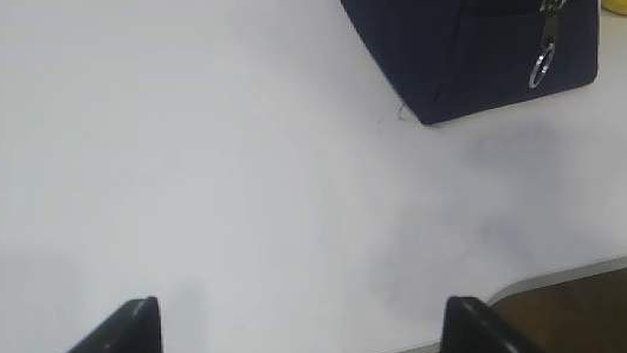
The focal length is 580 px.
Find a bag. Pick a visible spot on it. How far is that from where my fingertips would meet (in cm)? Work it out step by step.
Where the fingertips would meet: at (301, 340), depth ≈ 12.0 cm
Bag: at (474, 15), depth ≈ 34.5 cm
Ahead = object depth - fingertip depth = 34.5 - 12.0 = 22.5 cm
Right of the fingertips ≈ 10.7 cm
Down from the fingertips ≈ -13.3 cm
Distance = √(ahead² + right² + down²) = √(22.5² + 10.7² + (-13.3)²) = 28.2 cm
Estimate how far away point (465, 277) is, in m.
0.36
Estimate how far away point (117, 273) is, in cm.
38.7
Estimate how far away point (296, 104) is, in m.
0.46
